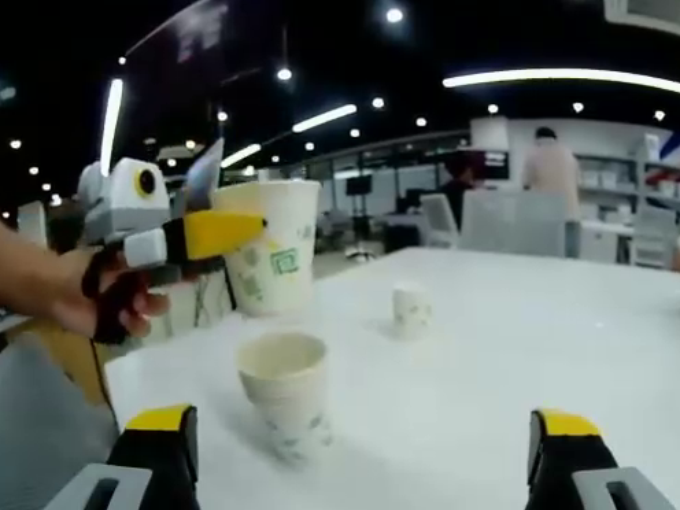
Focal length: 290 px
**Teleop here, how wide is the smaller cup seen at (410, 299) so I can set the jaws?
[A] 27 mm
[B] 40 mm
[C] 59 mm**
C

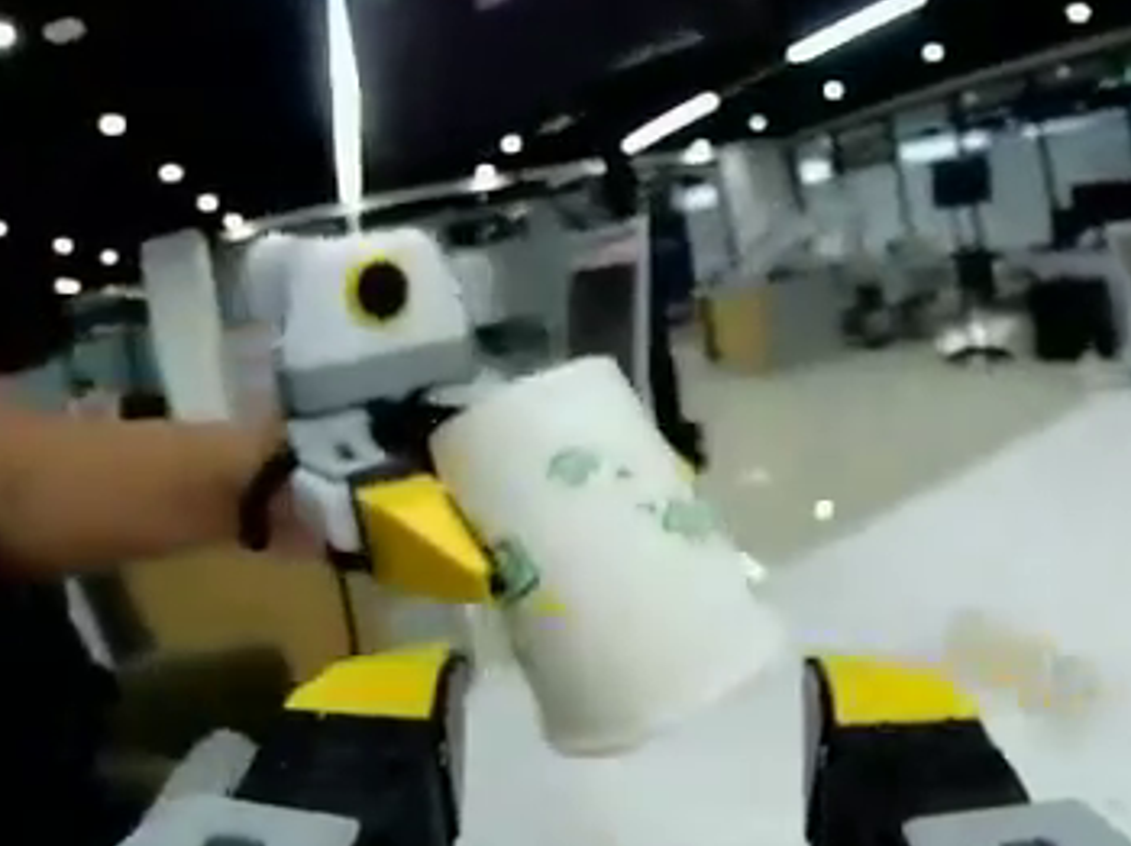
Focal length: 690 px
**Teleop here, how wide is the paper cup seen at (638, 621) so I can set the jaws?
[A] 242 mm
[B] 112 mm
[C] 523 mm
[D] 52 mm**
D

